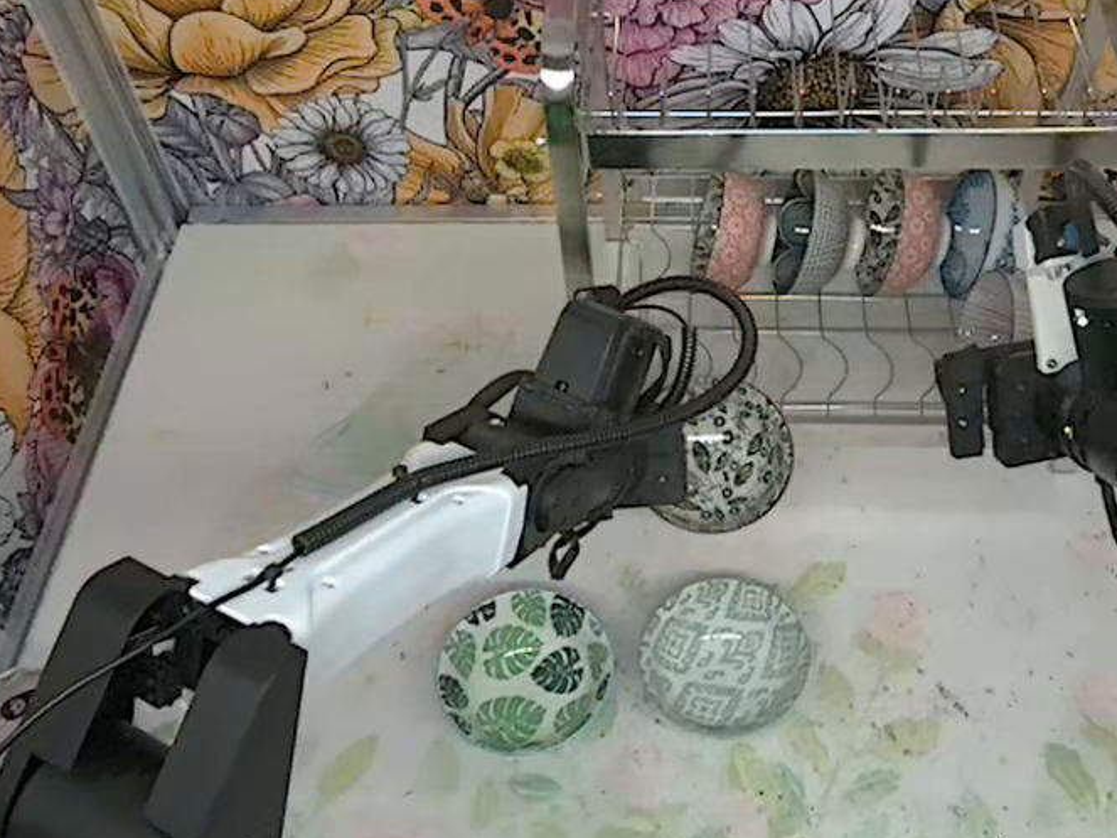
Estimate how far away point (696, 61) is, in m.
1.132
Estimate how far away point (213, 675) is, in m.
0.464
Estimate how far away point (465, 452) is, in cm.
64.7
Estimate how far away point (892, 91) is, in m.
1.152
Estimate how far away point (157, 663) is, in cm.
50.8
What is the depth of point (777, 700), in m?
0.906
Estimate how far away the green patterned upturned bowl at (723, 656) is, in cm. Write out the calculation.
Physical size: about 11.5 cm
Endpoints: (723, 572), (723, 739)
Size in pixels = 739 - 572 = 167 px
Focal length: about 1280 px
Distance = focal length * physical size / size in pixels = 1280 * 11.5 / 167 = 88.1 cm
